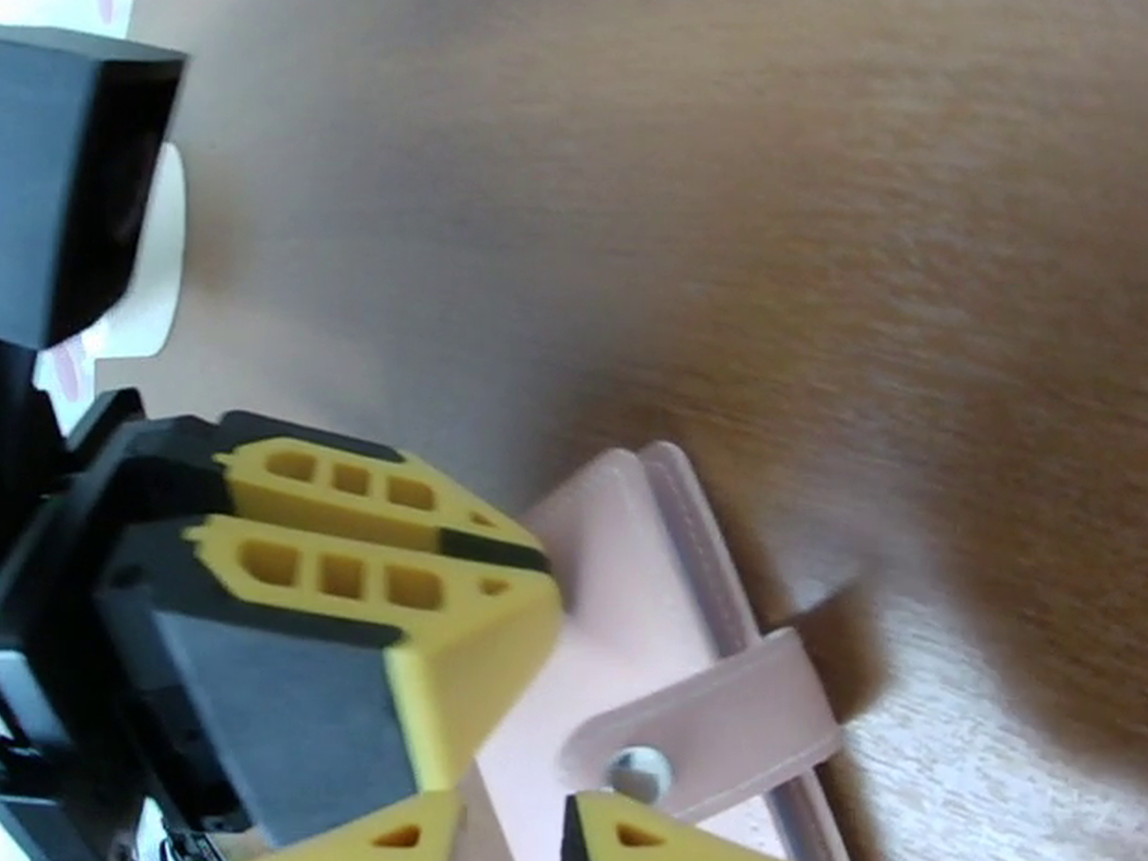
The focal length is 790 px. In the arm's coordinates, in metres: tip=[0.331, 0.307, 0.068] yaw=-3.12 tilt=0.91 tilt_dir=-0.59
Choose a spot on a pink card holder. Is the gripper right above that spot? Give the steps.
Pink card holder: at (666, 626)
Spot straight below the gripper: (673, 746)
Gap right in the image ~ -0.021 m
Gap up in the image ~ 0.009 m
Image right, in the arm's axes = (cos(yaw), sin(yaw)) = (cos(-3.12), sin(-3.12)) = (-1.000, -0.022)
Image up, in the arm's axes = (-sin(yaw), cos(yaw)) = (0.022, -1.000)
Move = gap right * image right + gap up * image up = -0.021 * (-1.000, -0.022) + 0.009 * (0.022, -1.000) = (0.021, -0.009) m
Goal = tip + move = (0.331, 0.307) + (0.021, -0.009) = (0.352, 0.298) m
Length of the move = sqrt(0.021**2 + (-0.009)**2) = 0.023 m
Lined up (within 0.02 m)? 0.023 >= 0.02, so no
